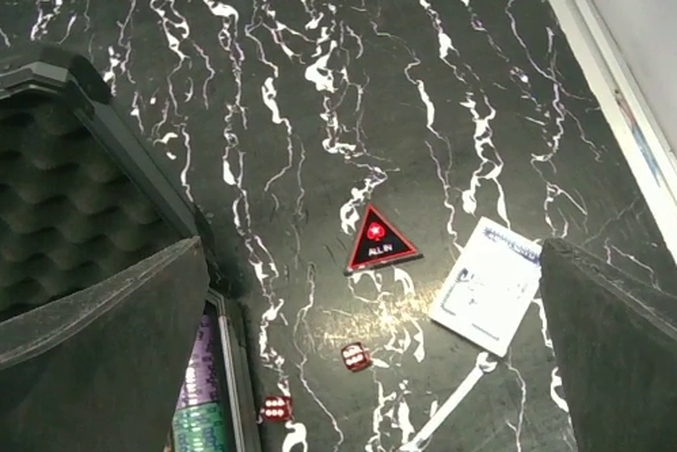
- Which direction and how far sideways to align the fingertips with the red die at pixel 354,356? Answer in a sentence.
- It comes to 1.5 centimeters left.
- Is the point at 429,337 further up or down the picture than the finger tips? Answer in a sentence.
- The point at 429,337 is further down in the picture.
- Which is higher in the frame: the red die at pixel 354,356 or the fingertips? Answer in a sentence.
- The fingertips are higher in the frame.
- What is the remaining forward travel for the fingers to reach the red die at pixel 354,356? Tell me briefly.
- Approximately 11.1 centimeters.
